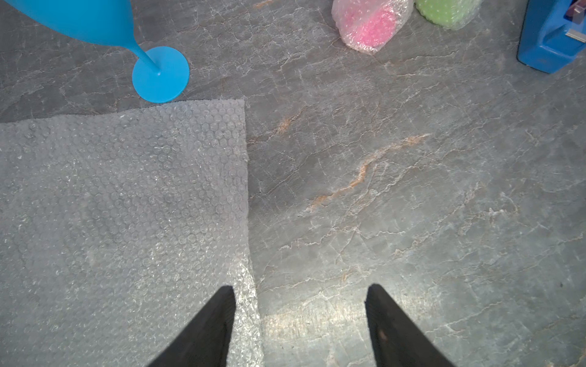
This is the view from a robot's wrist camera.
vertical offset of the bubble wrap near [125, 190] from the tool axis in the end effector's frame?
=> Down 3.5 centimetres.
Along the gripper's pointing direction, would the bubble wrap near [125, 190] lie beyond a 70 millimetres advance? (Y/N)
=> Y.
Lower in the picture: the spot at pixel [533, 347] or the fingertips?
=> The spot at pixel [533, 347].
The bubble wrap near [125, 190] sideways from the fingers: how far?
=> Left 20.9 centimetres.
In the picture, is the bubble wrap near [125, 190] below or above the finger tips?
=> Above.
